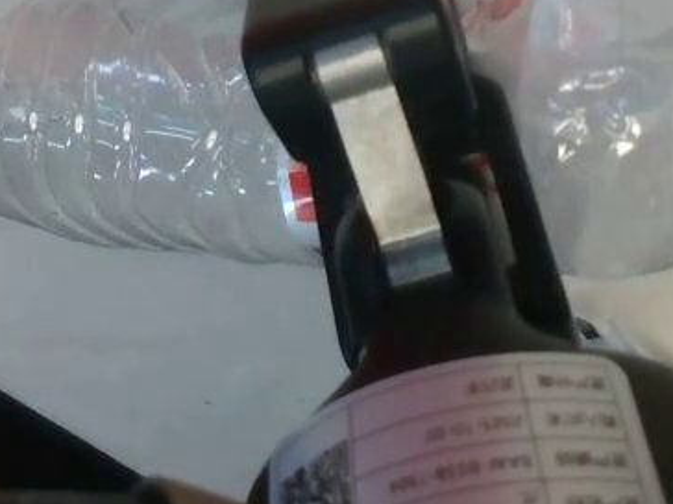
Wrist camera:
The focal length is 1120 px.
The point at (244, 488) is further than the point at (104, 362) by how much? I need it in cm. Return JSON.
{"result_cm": 15.2}
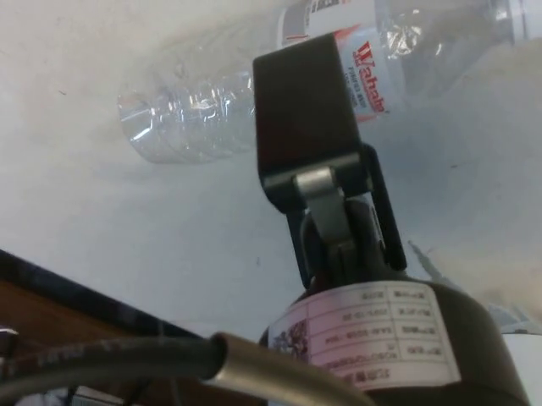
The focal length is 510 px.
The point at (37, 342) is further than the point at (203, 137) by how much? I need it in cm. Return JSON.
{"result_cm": 67.3}
